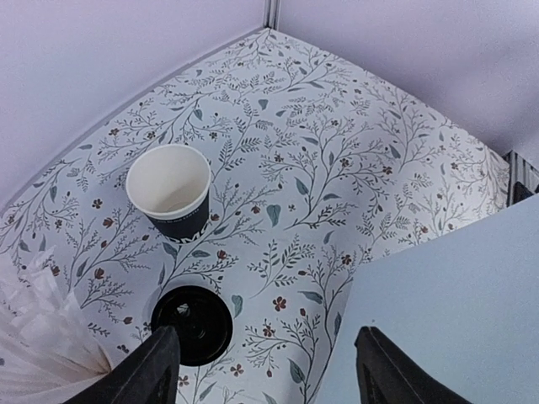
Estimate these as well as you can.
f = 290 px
Along the approach axis only, how far from the fingertips to the cup at (167,183)?
231 mm
Which way should I jog the tool to line it up with the black round lid at (199,315), left or right?
left
lateral delta fingertips to the cup at (167,183)
left by 116 mm
